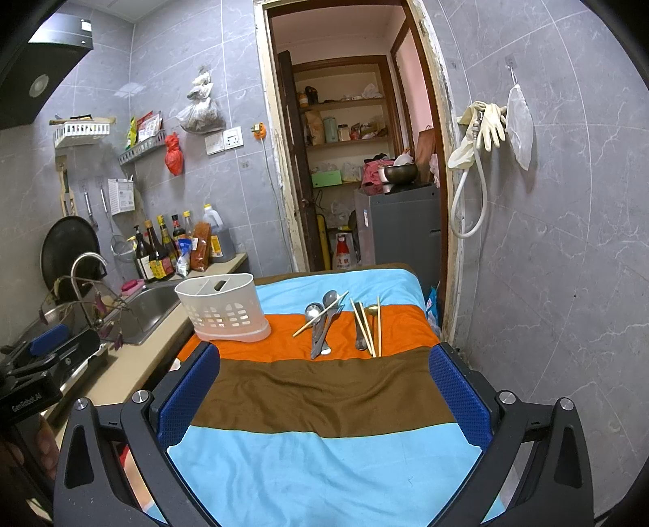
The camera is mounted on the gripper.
<question>Is it the case that the spot at (428, 196) is closer to the camera than the spot at (355, 333)?</question>
<answer>no</answer>
<question>Is the spot at (265, 324) more distant from the camera than 250 mm?</question>
<answer>yes</answer>
<question>The spot at (510, 190) or the spot at (426, 98), farther from camera? Answer in a sentence.</question>
<answer>When the spot at (510, 190) and the spot at (426, 98) are compared by camera distance, the farther is the spot at (426, 98).</answer>
<question>Tell me how far into the scene the spot at (488, 297) sits, measured from the camera. A rough figure will do. Answer in a sentence.</question>
<answer>The estimated depth of the spot at (488, 297) from the camera is 947 mm.</answer>
<question>Tell me how far into the scene the spot at (160, 399) sits, measured from the camera. A rough figure will do. Use a full sentence.</question>
<answer>The distance between the camera and the spot at (160, 399) comes out to 64 mm.</answer>
<question>need distance the spot at (426, 98) to the spot at (428, 196)
A rough figure will do. Answer in a sentence.</question>
<answer>The direct distance between the spot at (426, 98) and the spot at (428, 196) works out to 703 mm.</answer>
